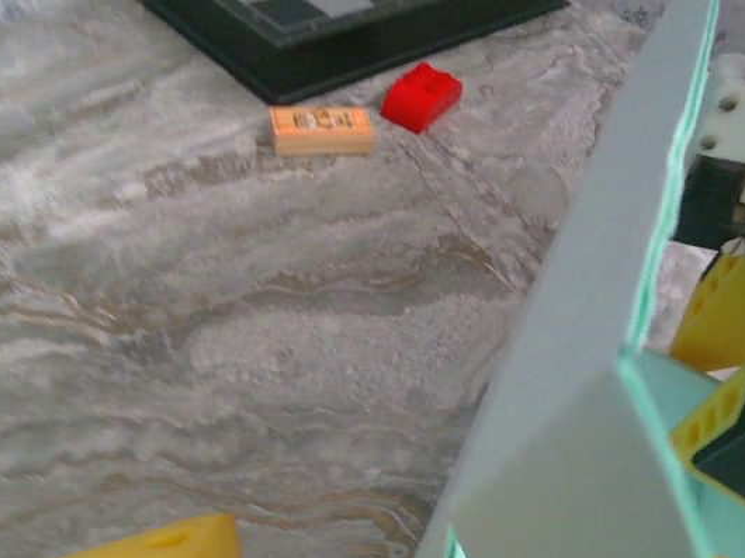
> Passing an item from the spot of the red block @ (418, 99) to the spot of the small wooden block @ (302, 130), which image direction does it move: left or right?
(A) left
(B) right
A
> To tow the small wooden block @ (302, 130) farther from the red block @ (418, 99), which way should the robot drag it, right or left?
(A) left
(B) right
A
